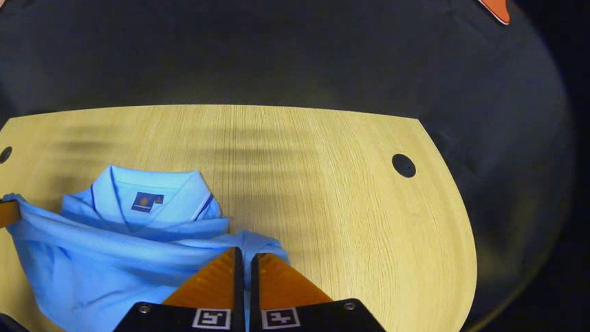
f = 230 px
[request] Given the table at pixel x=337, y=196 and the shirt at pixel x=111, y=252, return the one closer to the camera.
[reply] Pretty sure it's the shirt.
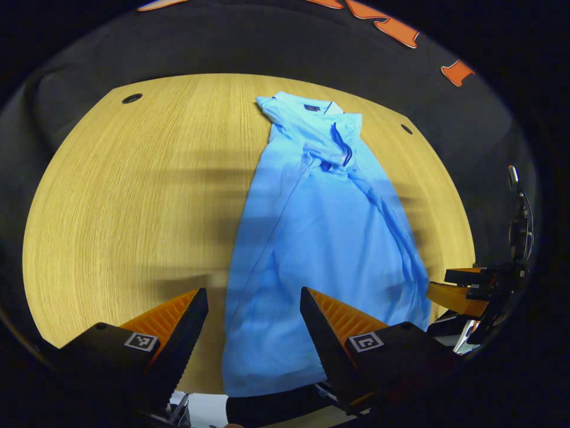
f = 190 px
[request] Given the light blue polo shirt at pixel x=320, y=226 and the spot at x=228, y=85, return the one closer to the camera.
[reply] Pretty sure it's the light blue polo shirt at pixel x=320, y=226.
